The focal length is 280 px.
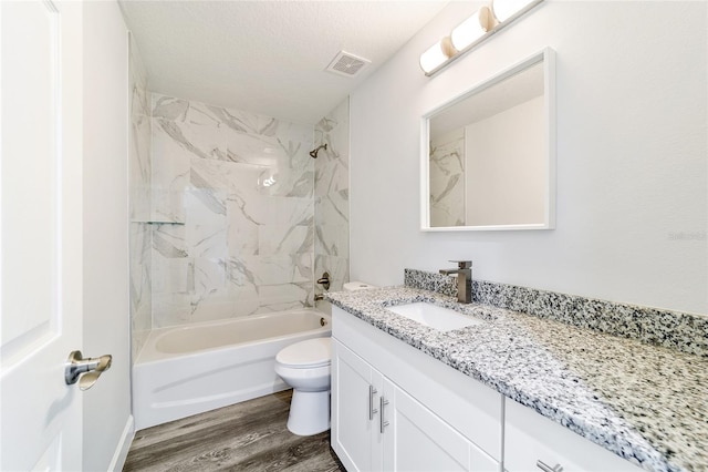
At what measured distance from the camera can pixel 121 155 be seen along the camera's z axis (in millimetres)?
1508

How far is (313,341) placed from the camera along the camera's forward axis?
200 cm

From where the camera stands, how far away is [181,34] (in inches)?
64.9

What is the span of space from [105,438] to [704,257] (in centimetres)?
224

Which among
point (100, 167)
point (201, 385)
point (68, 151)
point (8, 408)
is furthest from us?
point (201, 385)

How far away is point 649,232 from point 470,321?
639 mm

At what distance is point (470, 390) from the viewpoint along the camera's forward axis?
0.71 meters

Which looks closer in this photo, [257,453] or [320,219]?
[257,453]

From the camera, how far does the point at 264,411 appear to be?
1.91 meters

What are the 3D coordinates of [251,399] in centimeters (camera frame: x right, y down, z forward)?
(-75, 120, 205)

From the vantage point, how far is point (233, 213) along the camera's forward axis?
8.82 feet

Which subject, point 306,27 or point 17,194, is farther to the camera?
point 306,27

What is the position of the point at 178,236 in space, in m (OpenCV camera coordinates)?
(-1.55, 0.00, 2.47)

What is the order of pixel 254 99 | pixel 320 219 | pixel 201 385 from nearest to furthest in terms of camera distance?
1. pixel 201 385
2. pixel 254 99
3. pixel 320 219

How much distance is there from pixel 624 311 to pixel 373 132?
1697mm

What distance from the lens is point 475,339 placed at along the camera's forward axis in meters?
0.84

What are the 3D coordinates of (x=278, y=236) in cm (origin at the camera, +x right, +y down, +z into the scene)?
(-79, 1, 291)

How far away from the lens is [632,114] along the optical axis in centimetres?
82

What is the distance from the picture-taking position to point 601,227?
885 mm

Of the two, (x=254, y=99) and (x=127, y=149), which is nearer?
(x=127, y=149)

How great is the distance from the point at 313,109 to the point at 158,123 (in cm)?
133

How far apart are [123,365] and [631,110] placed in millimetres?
2481

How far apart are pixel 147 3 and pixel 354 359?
2.04m
